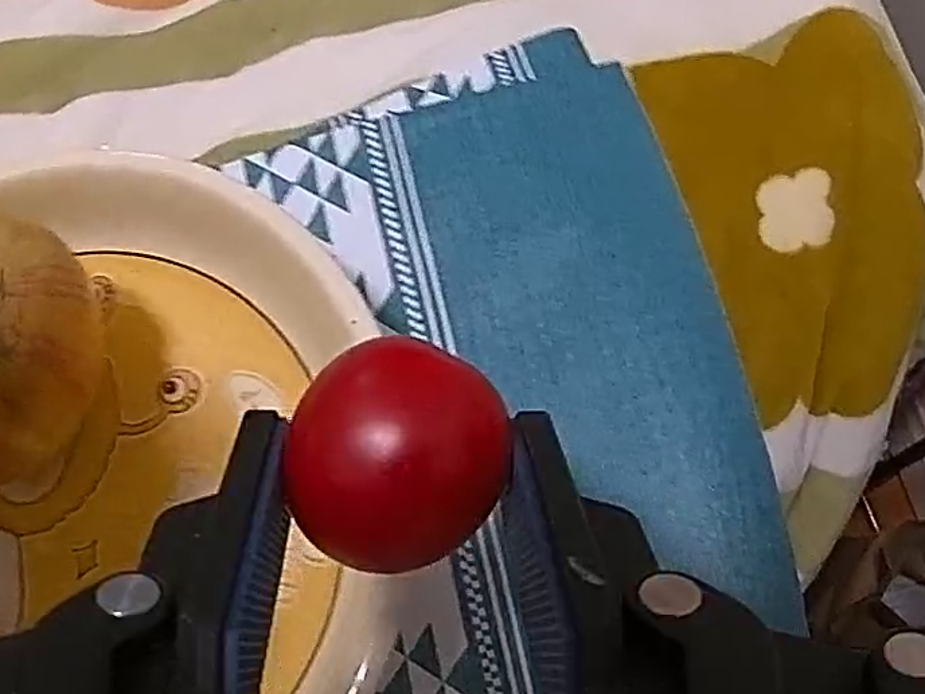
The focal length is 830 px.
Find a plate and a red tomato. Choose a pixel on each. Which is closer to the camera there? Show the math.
Plate: pixel (256, 209), depth ≈ 21.0 cm
Red tomato: pixel (397, 453), depth ≈ 10.2 cm
Compare the depths: 10.2 < 21.0
Closer to the camera: red tomato
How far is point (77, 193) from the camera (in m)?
0.231
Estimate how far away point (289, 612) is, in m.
0.181
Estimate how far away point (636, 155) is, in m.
0.234
